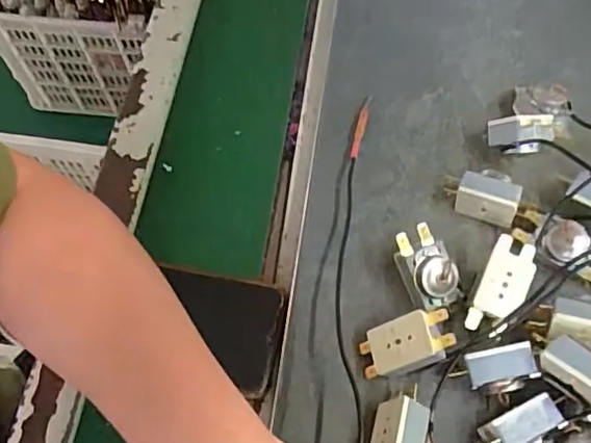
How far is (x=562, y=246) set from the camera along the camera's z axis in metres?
0.371

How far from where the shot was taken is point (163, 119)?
480 mm

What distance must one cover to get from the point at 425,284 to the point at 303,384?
9.4 centimetres

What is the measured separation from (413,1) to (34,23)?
83.3 centimetres

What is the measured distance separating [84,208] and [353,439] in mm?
198

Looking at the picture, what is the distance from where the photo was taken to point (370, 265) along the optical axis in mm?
387

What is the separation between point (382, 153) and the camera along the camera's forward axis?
430 millimetres

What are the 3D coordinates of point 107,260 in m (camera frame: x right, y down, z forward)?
(-0.096, 0.020, 0.301)

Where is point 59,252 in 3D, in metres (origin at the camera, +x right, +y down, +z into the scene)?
(-0.117, 0.015, 0.294)

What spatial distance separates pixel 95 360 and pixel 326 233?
0.551 feet

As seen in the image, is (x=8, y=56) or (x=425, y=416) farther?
(x=8, y=56)

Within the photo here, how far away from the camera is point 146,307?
0.291 m

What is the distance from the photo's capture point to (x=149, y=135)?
1.550 ft

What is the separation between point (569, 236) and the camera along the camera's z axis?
0.367 m

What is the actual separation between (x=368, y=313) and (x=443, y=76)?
0.204 meters

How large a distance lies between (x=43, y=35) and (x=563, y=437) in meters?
1.088

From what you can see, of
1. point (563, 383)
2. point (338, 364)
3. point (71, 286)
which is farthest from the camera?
point (338, 364)

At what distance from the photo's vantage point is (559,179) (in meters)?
0.407

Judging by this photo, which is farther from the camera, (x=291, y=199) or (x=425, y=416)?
(x=291, y=199)

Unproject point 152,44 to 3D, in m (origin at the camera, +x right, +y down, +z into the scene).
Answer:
(-0.123, -0.152, 0.507)

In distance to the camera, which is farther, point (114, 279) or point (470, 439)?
point (470, 439)

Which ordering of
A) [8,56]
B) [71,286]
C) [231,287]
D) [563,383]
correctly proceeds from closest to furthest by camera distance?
[71,286] < [563,383] < [231,287] < [8,56]

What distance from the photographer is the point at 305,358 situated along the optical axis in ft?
1.190
